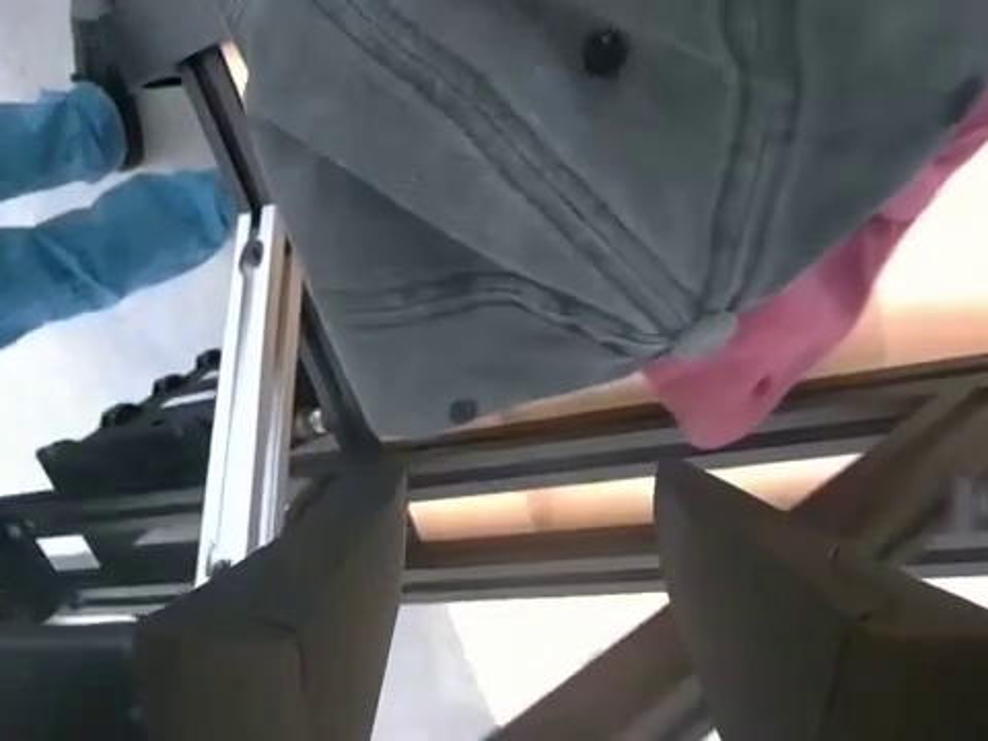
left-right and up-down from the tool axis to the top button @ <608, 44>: Right 1.7 centimetres, up 7.1 centimetres
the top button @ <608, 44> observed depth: 13.6 centimetres
